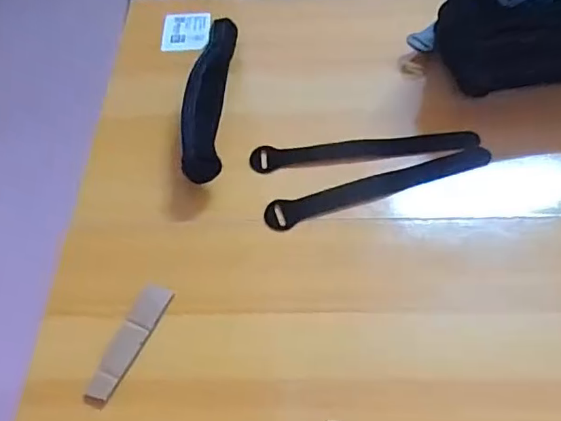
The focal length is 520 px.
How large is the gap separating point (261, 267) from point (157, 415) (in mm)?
134

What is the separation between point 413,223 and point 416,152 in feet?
0.23

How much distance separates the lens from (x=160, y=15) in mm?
560

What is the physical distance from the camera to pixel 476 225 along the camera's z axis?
0.41 metres

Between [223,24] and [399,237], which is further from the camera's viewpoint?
[223,24]

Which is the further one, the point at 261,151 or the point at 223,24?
the point at 223,24

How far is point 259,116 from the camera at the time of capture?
479mm

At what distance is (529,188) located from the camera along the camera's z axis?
0.43 metres

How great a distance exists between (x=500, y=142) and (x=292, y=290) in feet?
0.82

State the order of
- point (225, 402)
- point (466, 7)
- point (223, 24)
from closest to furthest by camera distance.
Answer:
1. point (225, 402)
2. point (466, 7)
3. point (223, 24)

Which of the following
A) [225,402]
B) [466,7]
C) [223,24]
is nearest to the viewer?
[225,402]

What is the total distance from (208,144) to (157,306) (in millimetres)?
141

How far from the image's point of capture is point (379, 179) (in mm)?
441

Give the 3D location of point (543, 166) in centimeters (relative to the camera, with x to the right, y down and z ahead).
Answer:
(22.0, -3.7, 43.6)

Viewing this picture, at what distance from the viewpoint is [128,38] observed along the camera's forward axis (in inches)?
20.94

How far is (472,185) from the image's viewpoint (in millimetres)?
430

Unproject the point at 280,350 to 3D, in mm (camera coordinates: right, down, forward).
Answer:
(0, 111, 413)

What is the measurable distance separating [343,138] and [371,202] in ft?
0.24

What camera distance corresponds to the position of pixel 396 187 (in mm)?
438

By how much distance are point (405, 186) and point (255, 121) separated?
0.481 feet

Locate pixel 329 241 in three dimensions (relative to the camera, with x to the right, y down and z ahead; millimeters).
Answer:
(40, 25, 425)

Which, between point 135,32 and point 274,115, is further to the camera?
point 135,32

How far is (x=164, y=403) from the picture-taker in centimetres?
38.1
